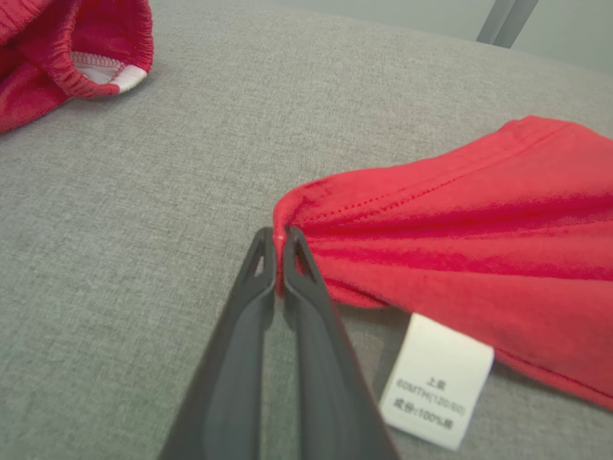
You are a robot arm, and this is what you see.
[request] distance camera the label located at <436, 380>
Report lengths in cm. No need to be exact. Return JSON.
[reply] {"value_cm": 10}
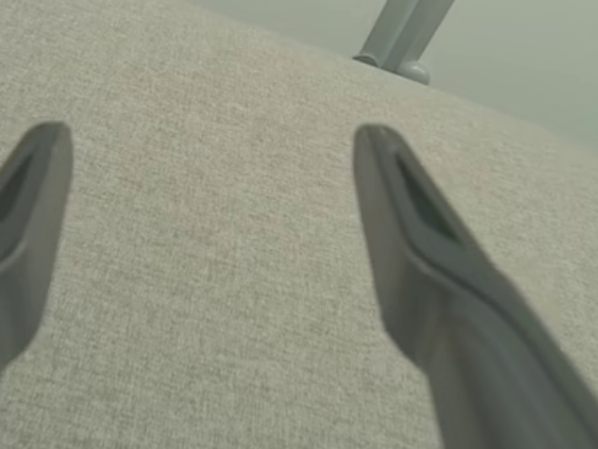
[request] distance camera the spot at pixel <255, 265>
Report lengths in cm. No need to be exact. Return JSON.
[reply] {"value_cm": 27}
